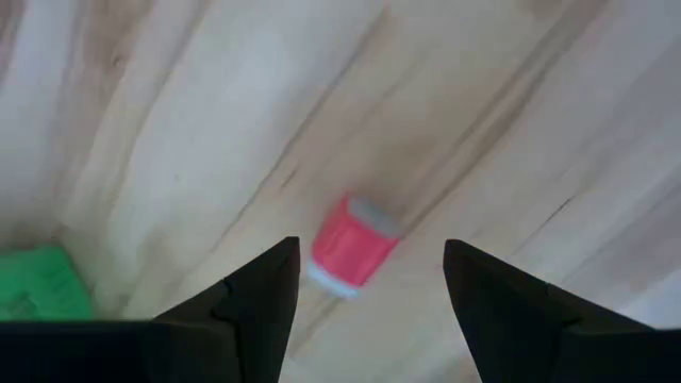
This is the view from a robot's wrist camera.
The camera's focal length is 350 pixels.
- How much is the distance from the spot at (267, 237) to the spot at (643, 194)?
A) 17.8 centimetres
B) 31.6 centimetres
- A
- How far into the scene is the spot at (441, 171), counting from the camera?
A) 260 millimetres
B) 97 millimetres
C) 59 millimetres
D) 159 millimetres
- D
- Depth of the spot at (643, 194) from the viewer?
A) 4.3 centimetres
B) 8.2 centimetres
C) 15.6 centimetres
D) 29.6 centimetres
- C
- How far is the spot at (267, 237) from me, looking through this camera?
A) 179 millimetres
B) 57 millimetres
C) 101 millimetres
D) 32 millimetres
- A
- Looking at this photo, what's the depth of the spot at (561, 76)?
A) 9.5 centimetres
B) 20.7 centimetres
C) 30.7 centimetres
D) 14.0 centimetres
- D
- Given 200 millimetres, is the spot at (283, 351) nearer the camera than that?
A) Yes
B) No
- A
